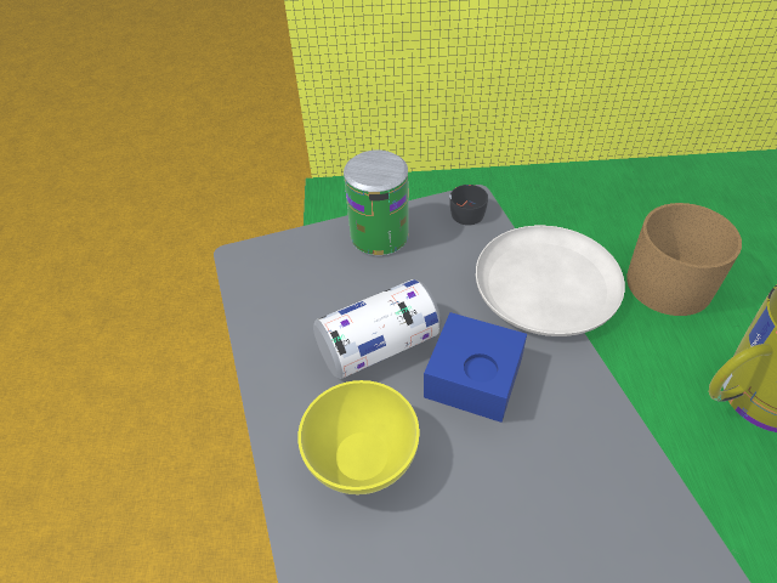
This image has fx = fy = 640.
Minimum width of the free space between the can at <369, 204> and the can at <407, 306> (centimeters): 8.4 centimetres
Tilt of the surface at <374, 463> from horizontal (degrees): 0 deg
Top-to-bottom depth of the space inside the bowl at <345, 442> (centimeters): 4.7 centimetres
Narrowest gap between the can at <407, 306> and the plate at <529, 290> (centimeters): 6.7 centimetres
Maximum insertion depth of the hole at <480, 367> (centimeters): 0.6 centimetres
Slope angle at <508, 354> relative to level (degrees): 0 deg
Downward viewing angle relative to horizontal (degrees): 49 deg
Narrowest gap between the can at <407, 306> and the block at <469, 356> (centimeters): 0.5 centimetres
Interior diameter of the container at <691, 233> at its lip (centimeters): 9.3 centimetres
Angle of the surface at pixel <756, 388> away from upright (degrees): 3 deg
